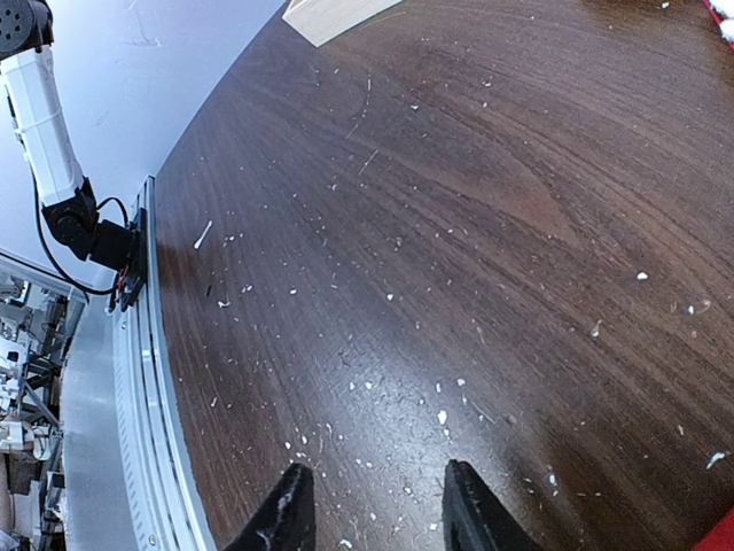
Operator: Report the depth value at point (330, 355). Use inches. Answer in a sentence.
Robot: The depth of point (330, 355) is 7.5 inches.
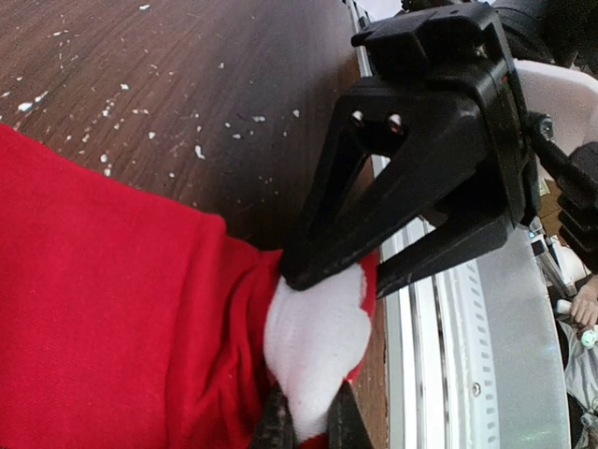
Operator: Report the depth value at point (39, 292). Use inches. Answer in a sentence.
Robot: The depth of point (39, 292) is 2.4 inches.
